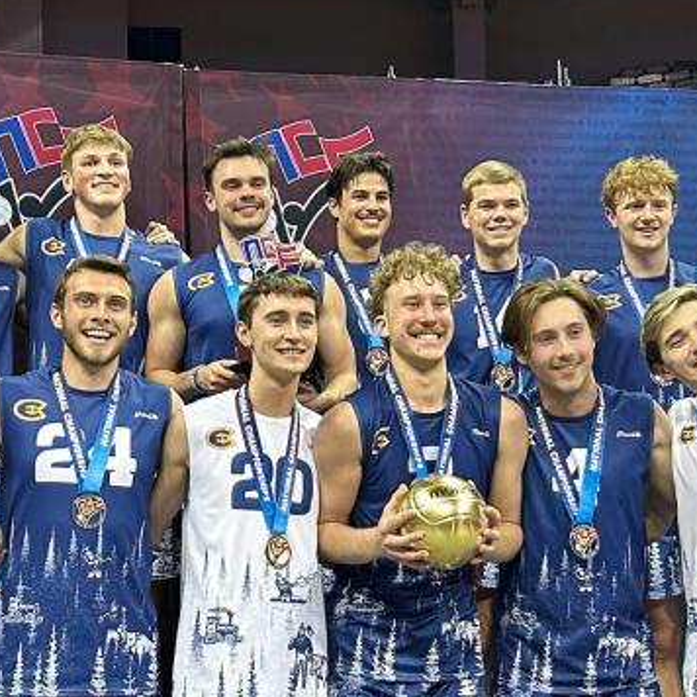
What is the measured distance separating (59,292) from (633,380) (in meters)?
2.35

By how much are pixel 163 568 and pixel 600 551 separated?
1515 millimetres

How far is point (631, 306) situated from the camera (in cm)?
576

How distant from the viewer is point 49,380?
4534 millimetres

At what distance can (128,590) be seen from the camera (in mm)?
4385

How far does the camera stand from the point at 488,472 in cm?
479

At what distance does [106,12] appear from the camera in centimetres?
1714

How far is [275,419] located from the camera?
4.71 m

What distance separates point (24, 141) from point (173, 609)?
2045 mm

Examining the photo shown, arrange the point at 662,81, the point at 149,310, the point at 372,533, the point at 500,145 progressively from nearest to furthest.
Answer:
the point at 372,533, the point at 149,310, the point at 500,145, the point at 662,81

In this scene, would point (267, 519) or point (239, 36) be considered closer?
point (267, 519)

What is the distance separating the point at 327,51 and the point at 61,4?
3.25 m

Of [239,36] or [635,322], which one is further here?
[239,36]

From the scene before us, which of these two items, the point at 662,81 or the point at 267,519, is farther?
the point at 662,81

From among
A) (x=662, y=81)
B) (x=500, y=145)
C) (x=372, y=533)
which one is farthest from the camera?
(x=662, y=81)

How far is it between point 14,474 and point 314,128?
2616 millimetres

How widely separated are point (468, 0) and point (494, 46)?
35.1 inches

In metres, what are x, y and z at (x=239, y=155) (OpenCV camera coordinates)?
(-0.41, -0.72, 5.55)

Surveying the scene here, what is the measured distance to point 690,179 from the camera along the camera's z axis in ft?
22.5

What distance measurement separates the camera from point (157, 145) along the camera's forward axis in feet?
20.5

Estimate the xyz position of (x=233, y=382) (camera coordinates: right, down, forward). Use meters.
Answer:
(-0.39, 0.12, 4.99)

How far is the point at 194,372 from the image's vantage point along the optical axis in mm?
5053

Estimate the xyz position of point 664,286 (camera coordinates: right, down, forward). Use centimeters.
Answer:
(121, -23, 583)
